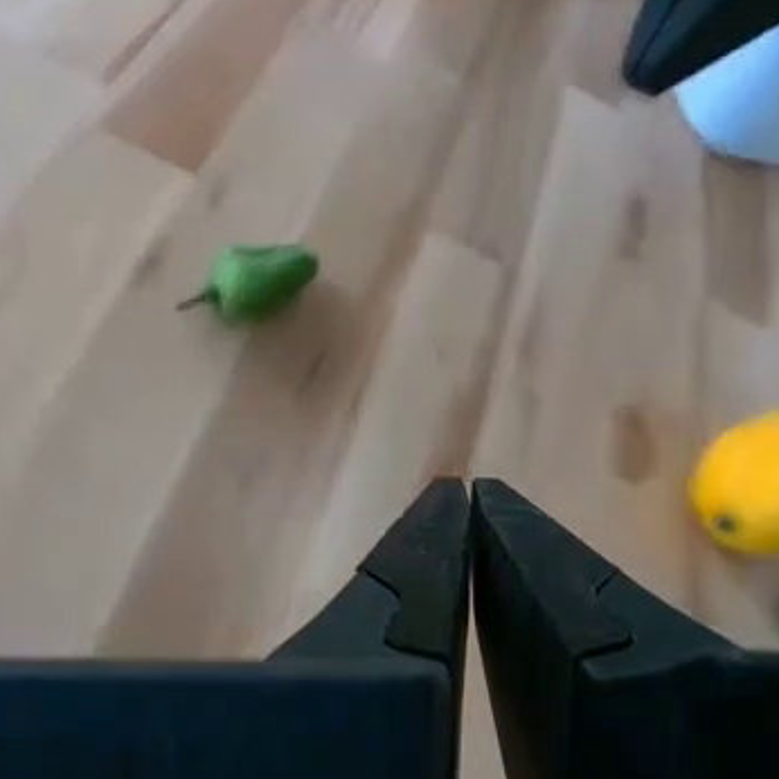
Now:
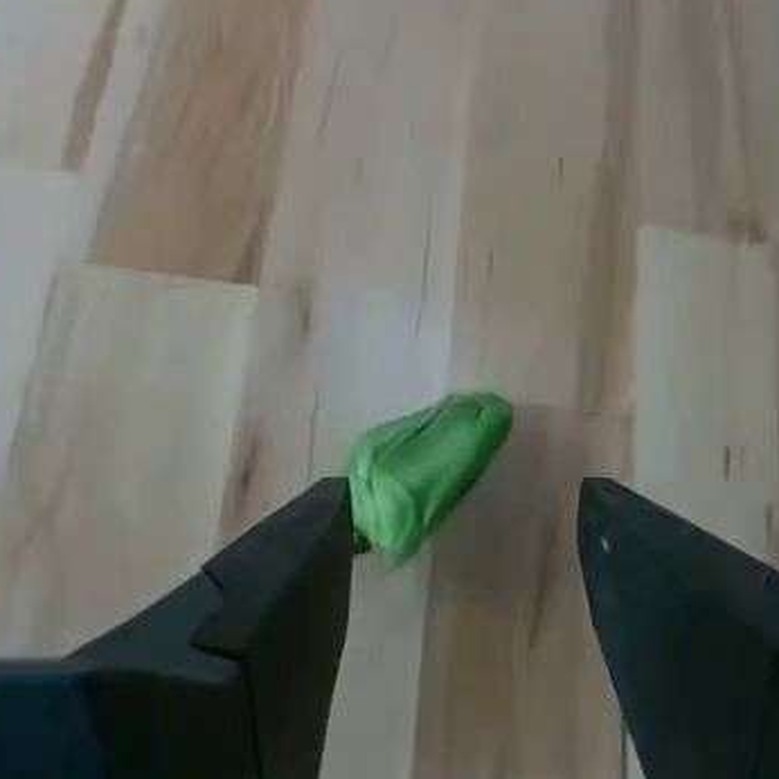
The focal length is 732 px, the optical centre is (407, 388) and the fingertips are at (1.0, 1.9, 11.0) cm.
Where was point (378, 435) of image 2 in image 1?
[243, 245]
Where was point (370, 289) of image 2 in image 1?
[261, 199]
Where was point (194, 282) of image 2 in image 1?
[157, 160]
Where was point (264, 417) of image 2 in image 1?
[174, 237]
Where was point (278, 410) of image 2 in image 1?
[183, 237]
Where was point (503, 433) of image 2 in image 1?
[315, 271]
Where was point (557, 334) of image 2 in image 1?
[362, 259]
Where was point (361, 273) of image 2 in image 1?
[258, 191]
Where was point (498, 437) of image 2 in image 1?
[308, 268]
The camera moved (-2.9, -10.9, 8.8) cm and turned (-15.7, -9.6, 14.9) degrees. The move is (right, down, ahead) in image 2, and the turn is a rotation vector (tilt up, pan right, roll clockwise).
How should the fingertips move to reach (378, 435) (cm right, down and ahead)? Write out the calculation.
Match in image 1: (243, 245)
Lens distortion: small
With the camera's turn undone = (243, 245) rotated by (15.7, 9.6, -14.9) degrees = (299, 65)
Shift in y = 65 - 435 = -370 px
Pixels from centre = 65 - 388 = -323 px
Depth = (focal length * move down - pixels from centre * move ahead) / shift = (732 * (-10.9) - (-323) * 8.8) / (-370) = (-7978.8 - (-2842.4)) / (-370) = -5136.4 / (-370) = 13.9 cm
Right of the camera = (x - centre x) * depth / focal length = (378 - 407) * 13.9 / 732 = -0.6 cm
Down from the camera = (y - centre y) * depth / focal length = (435 - 388) * 13.9 / 732 = 0.9 cm
From the fingertips = (right, down, depth) - fingertips = (-0.6, 0.9, 13.9) - (1.0, 1.9, 11.0) = (-1.6, -1.0, 2.9) cm
Between the fingers? no
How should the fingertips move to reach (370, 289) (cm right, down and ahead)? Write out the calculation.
Match in image 1: (261, 199)
Lens distortion: small
With the camera's turn undone = (261, 199) rotated by (15.7, 9.6, -14.9) degrees = (301, 7)
Shift in y = 7 - 289 = -282 px
Pixels from centre = 7 - 388 = -381 px
Depth = (focal length * move down - pixels from centre * move ahead) / shift = (732 * (-10.9) - (-381) * 8.8) / (-282) = (-7978.8 - (-3352.8)) / (-282) = -4626 / (-282) = 16.4 cm
Right of the camera = (x - centre x) * depth / focal length = (370 - 407) * 16.4 / 732 = -0.8 cm
Down from the camera = (y - centre y) * depth / focal length = (289 - 388) * 16.4 / 732 = -2.2 cm
From the fingertips = (right, down, depth) - fingertips = (-0.8, -2.2, 16.4) - (1.0, 1.9, 11.0) = (-1.8, -4.1, 5.4) cm
Between the fingers? no
